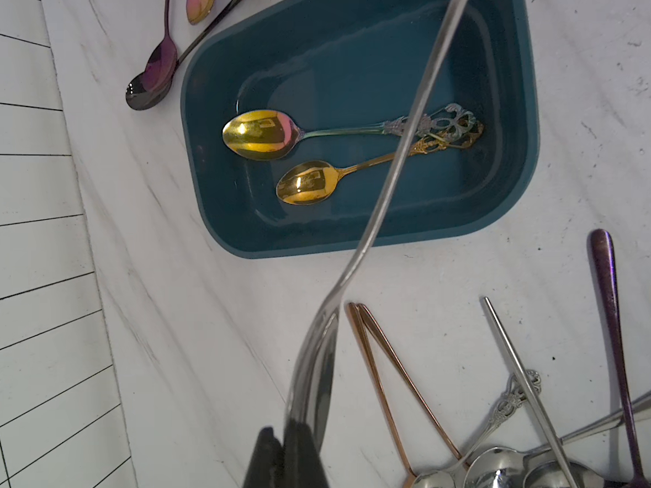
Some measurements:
When point <416, 198> and point <216, 344> are compared by distance to the camera, the closer is point <416, 198>.
Of point <278, 119> and point <12, 340>, the one sitting further away is point <12, 340>.
Looking at point <54, 351> and point <191, 158>, the camera sits closer to point <191, 158>.
The estimated depth of point <90, 99> from the camera is 15.7 in.
